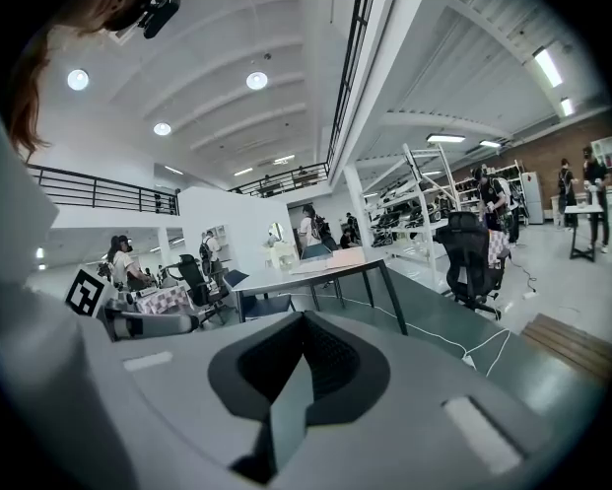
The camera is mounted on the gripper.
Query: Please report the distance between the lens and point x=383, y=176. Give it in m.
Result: 1.998 m.
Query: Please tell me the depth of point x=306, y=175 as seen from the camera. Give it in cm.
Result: 593.8 cm.
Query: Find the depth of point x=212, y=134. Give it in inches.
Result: 193.7 in.
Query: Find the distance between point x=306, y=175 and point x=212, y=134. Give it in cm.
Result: 463.0 cm.
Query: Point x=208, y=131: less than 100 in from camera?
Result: No.
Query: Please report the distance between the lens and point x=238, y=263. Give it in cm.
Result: 445.4 cm.
